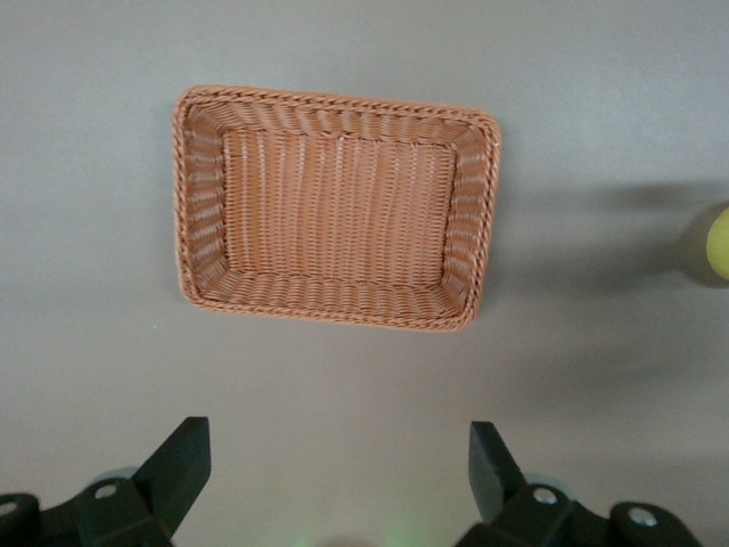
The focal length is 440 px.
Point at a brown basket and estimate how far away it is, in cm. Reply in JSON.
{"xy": [330, 207], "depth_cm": 53.5}
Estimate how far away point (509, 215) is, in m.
0.538
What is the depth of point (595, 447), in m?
0.614
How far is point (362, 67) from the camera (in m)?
0.500
